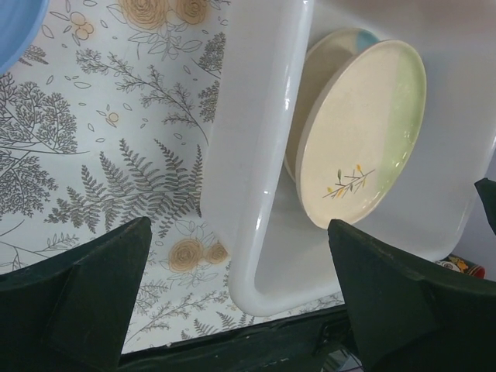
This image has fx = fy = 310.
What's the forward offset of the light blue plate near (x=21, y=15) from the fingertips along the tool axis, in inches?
4.3 in
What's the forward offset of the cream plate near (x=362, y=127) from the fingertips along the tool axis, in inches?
6.9 in
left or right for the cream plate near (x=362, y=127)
right
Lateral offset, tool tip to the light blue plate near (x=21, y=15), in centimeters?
12.9 cm left
